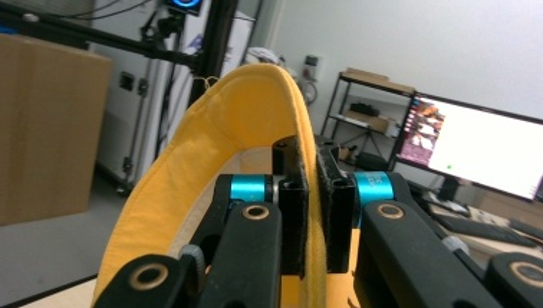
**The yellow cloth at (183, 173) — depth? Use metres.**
roughly 0.22 metres

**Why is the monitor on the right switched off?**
The monitor on the right is in fact switched on, as its screen is lit.

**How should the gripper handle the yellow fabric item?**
It should keep a firm hold on the fabric's edge and move slowly to avoid letting it slip.

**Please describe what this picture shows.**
A black gripper with teal accents holds the edge of a yellow fabric item in a room containing a cardboard box, a shelf and a lit monitor.

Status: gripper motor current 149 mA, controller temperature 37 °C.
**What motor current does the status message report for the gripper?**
149 mA

